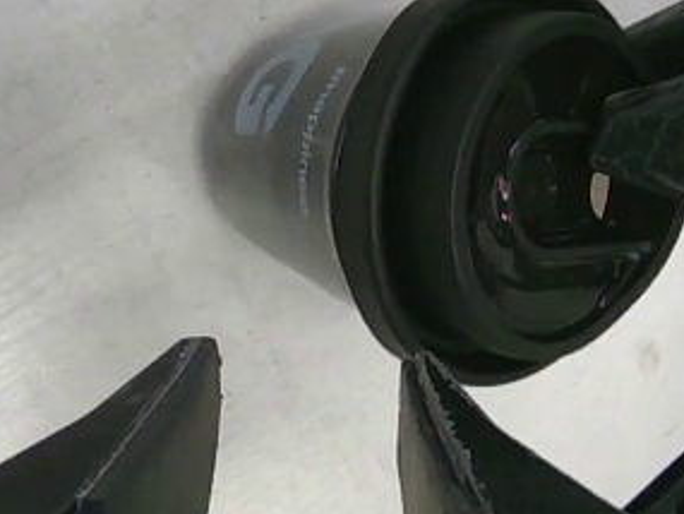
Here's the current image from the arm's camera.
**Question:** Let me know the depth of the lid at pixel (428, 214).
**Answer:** 0.178 m.

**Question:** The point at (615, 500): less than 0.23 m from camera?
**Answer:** No.

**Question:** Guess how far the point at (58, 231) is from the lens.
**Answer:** 0.246 m.

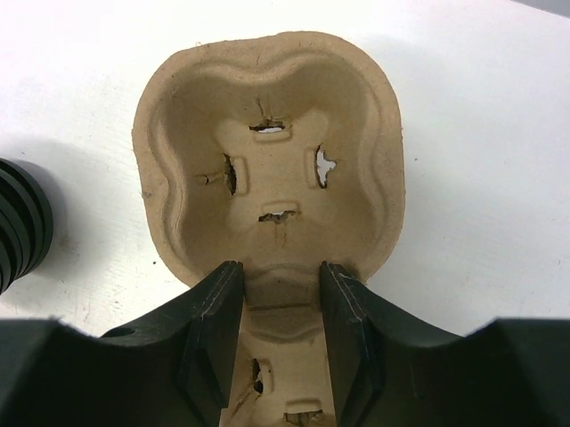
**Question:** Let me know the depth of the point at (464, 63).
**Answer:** 0.227 m.

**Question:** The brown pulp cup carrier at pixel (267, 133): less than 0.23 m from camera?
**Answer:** Yes.

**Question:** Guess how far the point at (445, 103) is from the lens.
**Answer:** 0.229 m.

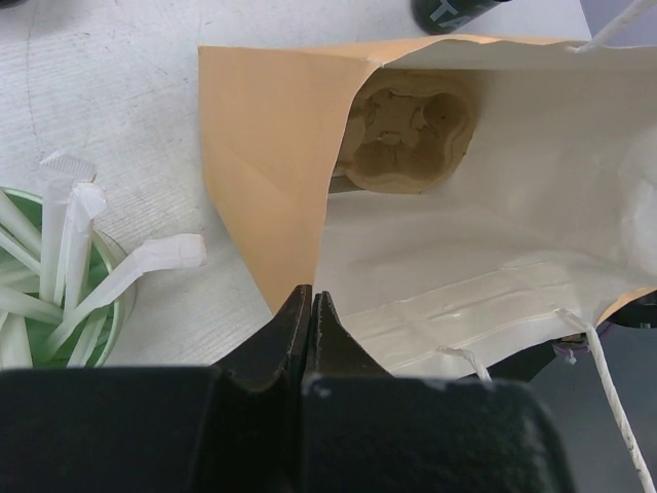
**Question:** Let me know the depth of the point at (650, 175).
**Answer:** 0.231 m.

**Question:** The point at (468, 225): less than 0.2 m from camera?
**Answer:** No.

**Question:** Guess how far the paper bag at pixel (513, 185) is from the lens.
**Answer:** 0.311 m.

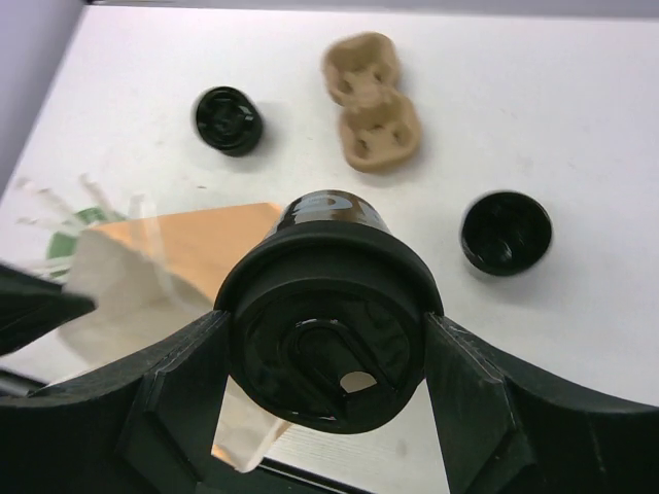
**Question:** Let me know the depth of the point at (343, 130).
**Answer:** 0.559 m.

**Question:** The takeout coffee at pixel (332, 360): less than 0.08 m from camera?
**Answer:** No.

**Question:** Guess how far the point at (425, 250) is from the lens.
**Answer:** 0.548 m.

